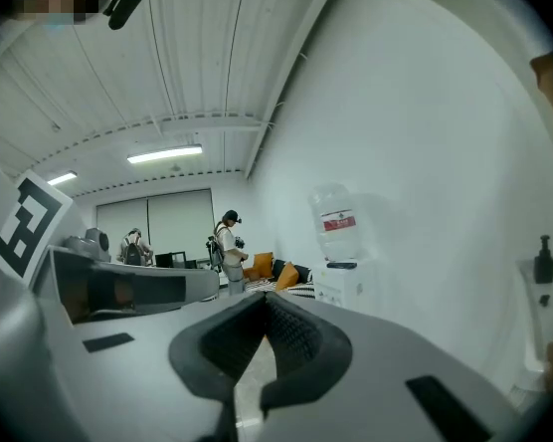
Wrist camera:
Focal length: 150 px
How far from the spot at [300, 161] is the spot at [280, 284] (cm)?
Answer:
~134.0 cm
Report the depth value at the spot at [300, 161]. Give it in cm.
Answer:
About 151.9 cm from the camera.
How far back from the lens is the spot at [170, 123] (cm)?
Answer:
It's 154.4 cm away.
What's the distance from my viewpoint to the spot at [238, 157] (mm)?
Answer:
Somewhere near 3044 mm.
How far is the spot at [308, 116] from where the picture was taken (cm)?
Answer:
Looks like 122.8 cm.
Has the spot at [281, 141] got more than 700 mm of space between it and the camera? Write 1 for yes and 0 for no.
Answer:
1
